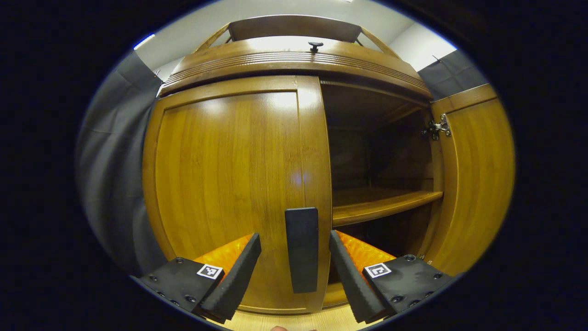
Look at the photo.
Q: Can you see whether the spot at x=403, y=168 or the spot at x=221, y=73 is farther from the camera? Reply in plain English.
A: Of the spot at x=403, y=168 and the spot at x=221, y=73, the one sitting further away is the spot at x=403, y=168.
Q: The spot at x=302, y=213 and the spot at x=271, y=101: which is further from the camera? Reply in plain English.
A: Of the spot at x=302, y=213 and the spot at x=271, y=101, the more distant from the viewpoint is the spot at x=271, y=101.
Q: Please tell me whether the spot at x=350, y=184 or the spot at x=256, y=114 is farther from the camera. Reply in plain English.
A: Between the spot at x=350, y=184 and the spot at x=256, y=114, the one lying at greater depth is the spot at x=350, y=184.
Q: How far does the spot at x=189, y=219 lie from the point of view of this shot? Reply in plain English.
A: The distance between the camera and the spot at x=189, y=219 comes out to 151 mm.
